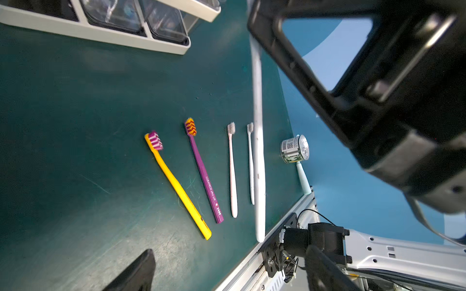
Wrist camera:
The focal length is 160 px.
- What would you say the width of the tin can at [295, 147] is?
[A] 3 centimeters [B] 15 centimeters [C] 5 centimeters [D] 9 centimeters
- D
